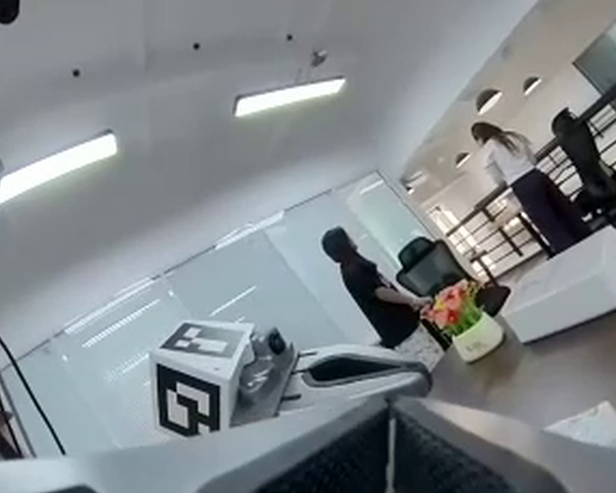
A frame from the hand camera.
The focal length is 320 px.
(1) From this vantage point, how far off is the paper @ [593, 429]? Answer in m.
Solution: Looking through the camera, the paper @ [593, 429] is about 0.21m away.
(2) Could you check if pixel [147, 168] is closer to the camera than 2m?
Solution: no
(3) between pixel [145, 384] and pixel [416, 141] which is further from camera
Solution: Of the pair pixel [145, 384] and pixel [416, 141], the one farther out is pixel [416, 141].
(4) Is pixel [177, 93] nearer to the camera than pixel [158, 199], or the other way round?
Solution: Comparing how far pixel [158, 199] and pixel [177, 93] are from the camera, the nearer is pixel [177, 93].
